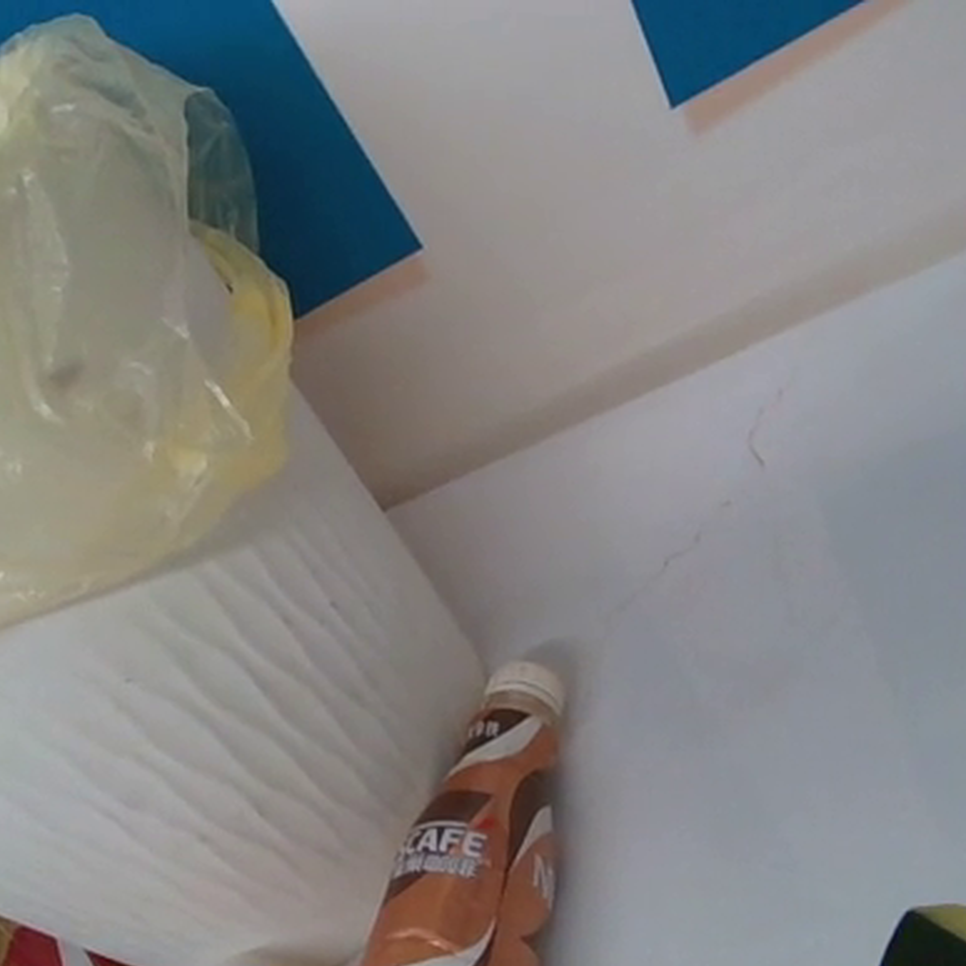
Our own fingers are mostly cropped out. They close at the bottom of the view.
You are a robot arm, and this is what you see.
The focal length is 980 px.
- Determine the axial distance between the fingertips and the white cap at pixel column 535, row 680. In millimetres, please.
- about 279mm
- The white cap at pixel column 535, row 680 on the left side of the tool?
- no
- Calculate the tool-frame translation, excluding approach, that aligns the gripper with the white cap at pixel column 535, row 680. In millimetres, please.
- 58mm to the right / 140mm down
